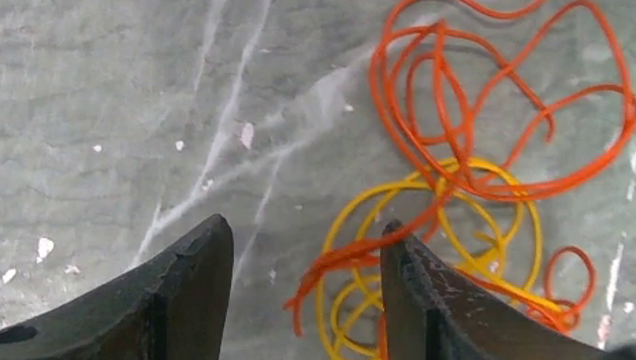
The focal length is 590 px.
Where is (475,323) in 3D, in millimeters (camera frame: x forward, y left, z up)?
(84, -22, -20)

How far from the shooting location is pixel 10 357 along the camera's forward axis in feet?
0.209

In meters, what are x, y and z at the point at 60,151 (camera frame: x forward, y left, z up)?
(0.169, 0.073, 0.008)

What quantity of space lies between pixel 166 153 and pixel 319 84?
0.050 m

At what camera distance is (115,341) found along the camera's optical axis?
76mm

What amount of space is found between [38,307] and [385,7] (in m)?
0.137

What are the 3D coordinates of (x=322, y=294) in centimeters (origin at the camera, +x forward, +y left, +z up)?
(19.2, -0.1, -3.7)

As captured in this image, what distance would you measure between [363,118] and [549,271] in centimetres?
8.8

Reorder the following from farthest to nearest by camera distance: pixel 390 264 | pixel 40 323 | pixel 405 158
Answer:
1. pixel 405 158
2. pixel 390 264
3. pixel 40 323

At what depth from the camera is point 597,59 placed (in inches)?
7.62

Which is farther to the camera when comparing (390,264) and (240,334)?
(240,334)

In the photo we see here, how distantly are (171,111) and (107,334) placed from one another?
10.3 centimetres

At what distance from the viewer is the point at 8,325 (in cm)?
17.6

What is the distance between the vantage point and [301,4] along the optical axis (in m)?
0.172

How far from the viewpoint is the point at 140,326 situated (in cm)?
8.4

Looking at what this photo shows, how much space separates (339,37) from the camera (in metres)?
0.176

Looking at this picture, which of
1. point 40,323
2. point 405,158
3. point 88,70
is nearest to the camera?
point 40,323

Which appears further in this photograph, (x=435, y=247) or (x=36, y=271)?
(x=435, y=247)

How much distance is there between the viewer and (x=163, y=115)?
0.172m

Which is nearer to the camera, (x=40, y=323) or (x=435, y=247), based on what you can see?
(x=40, y=323)

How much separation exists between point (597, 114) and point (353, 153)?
86 mm

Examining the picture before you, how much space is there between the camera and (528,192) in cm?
19.8

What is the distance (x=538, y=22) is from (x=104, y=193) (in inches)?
5.70
